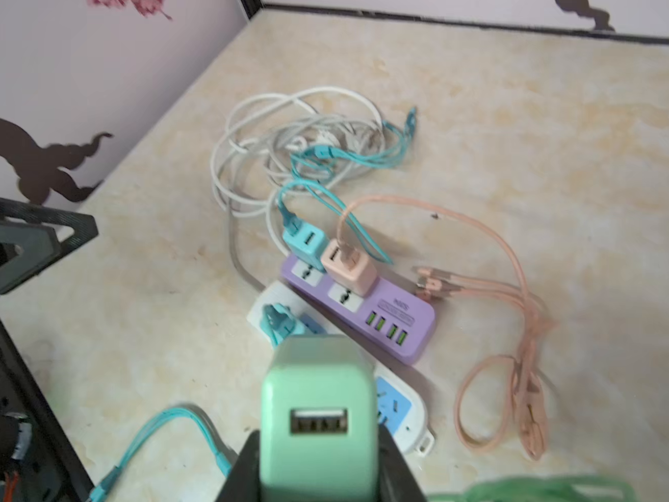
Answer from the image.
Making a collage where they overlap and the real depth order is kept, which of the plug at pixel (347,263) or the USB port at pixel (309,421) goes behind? the plug
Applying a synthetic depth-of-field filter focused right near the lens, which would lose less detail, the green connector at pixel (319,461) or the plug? the green connector
